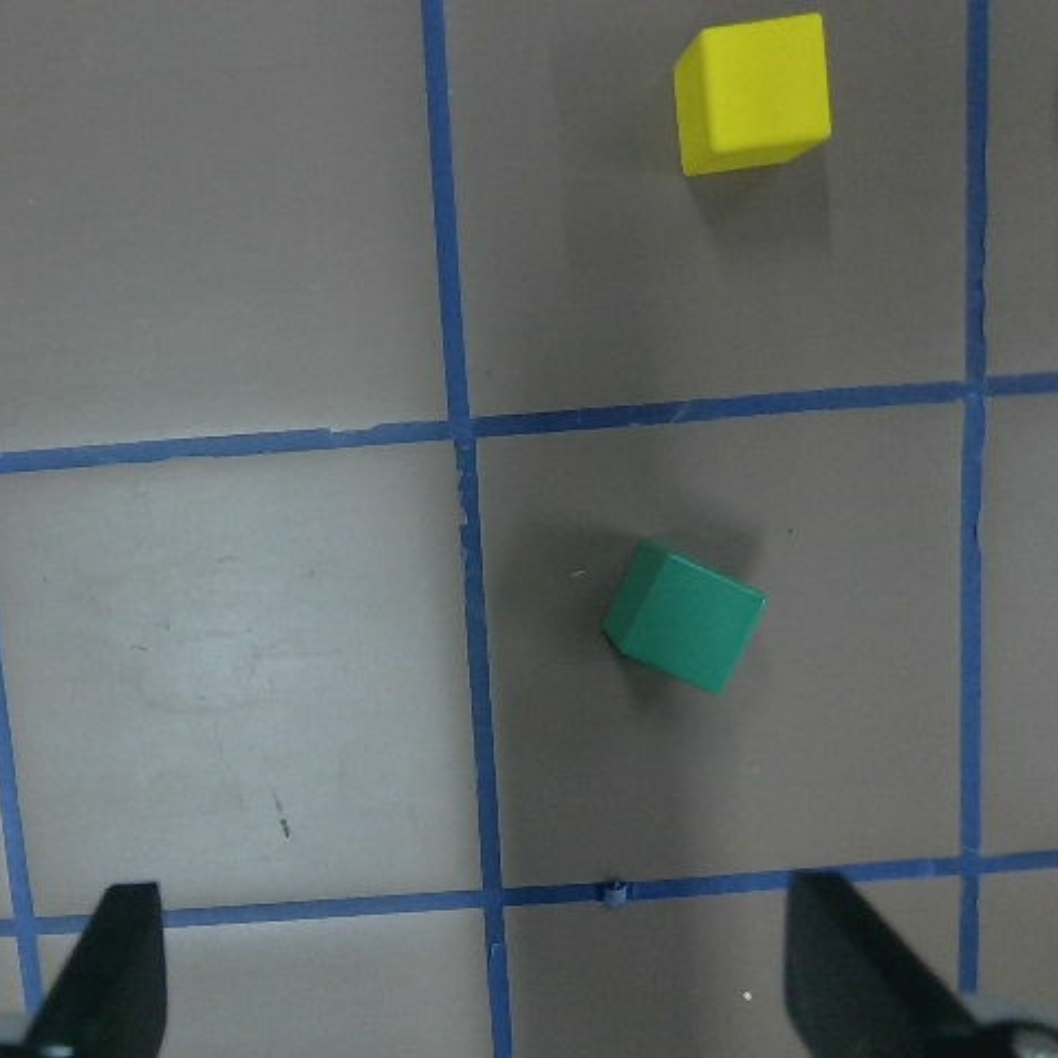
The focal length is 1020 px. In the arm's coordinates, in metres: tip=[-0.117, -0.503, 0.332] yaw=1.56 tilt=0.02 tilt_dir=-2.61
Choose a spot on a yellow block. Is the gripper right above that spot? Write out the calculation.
Yellow block: at (750, 78)
Where the gripper would land: (425, 583)
Offset right in the picture ~ 0.135 m
Offset up in the picture ~ 0.215 m
Picture right, in the arm's axes = (cos(yaw), sin(yaw)) = (cos(1.56), sin(1.56)) = (0.011, 1.000)
Picture up, in the arm's axes = (-sin(yaw), cos(yaw)) = (-1.000, 0.011)
Move = offset right * picture right + offset up * picture up = 0.135 * (0.011, 1.000) + 0.215 * (-1.000, 0.011) = (-0.214, 0.137) m
Target = tip + move = (-0.117, -0.503) + (-0.214, 0.137) = (-0.331, -0.366) m
Length of the move = sqrt((-0.214)**2 + 0.137**2) = 0.254 m
Lined up (within 0.02 m)? 0.254 >= 0.02, so no
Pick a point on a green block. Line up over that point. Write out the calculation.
Green block: at (682, 618)
Where the gripper would land: (425, 583)
Offset right in the picture ~ 0.111 m
Offset up in the picture ~ -0.009 m
Picture right, in the arm's axes = (cos(yaw), sin(yaw)) = (cos(1.56), sin(1.56)) = (0.011, 1.000)
Picture up, in the arm's axes = (-sin(yaw), cos(yaw)) = (-1.000, 0.011)
Move = offset right * picture right + offset up * picture up = 0.111 * (0.011, 1.000) + (-0.009) * (-1.000, 0.011) = (0.010, 0.111) m
Target = tip + move = (-0.117, -0.503) + (0.010, 0.111) = (-0.107, -0.392) m
Length of the move = sqrt(0.010**2 + 0.111**2) = 0.111 m
Lined up before the move (within 0.02 m)? 0.111 >= 0.02, so no
